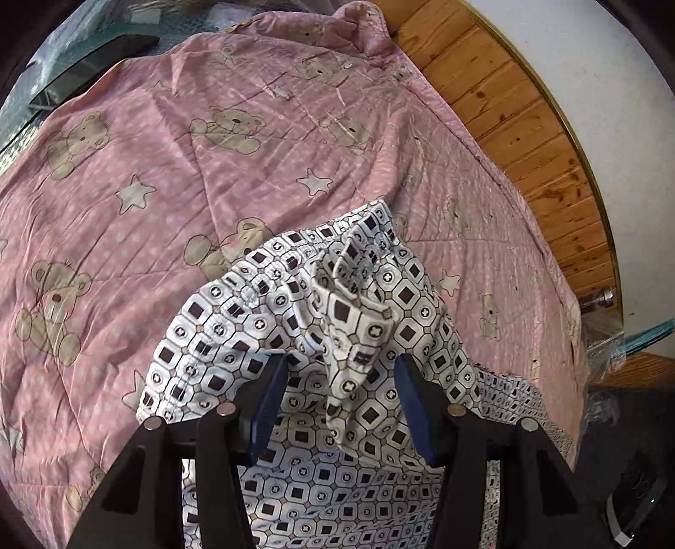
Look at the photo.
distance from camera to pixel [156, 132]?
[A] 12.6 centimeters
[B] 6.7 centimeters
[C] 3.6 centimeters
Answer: [A] 12.6 centimeters
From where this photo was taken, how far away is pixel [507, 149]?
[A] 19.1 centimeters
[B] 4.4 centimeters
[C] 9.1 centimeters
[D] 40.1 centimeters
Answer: [D] 40.1 centimeters
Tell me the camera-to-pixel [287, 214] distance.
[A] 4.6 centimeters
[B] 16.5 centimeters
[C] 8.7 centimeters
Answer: [B] 16.5 centimeters
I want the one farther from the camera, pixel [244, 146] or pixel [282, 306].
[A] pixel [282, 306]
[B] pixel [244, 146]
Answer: [B] pixel [244, 146]
